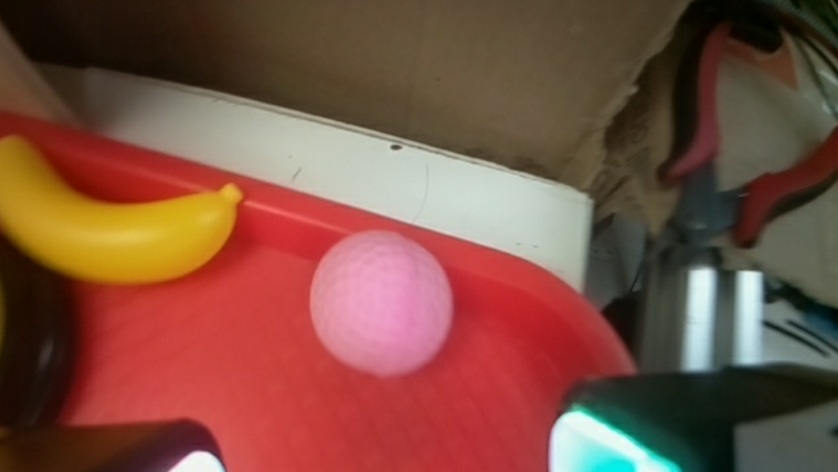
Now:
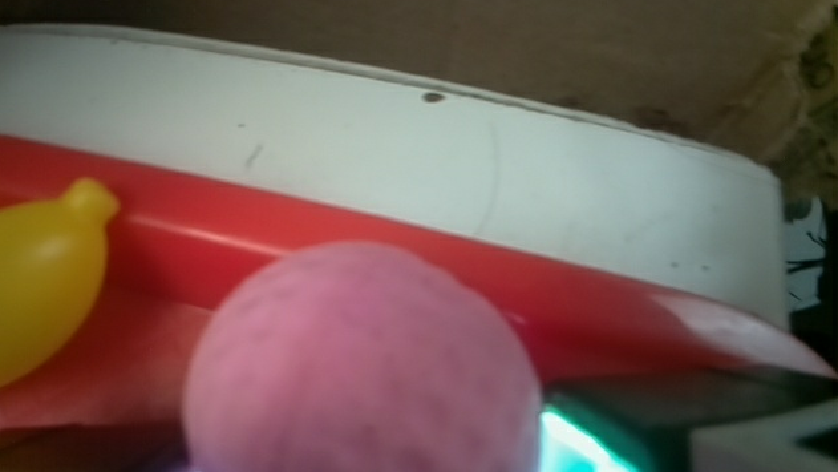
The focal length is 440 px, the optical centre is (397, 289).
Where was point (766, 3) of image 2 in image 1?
[583, 102]
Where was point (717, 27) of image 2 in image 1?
[558, 113]
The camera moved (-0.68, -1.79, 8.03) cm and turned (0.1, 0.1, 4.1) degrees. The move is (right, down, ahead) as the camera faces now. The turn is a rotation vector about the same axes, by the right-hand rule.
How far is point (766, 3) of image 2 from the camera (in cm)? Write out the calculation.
Same point in image 1: (583, 102)
Lens distortion: too large to triangulate
Depth by eye ≈ 6.8 cm
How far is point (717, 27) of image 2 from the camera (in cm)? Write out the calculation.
Same point in image 1: (558, 113)
Lens distortion: too large to triangulate
Depth by eye ≈ 7.4 cm
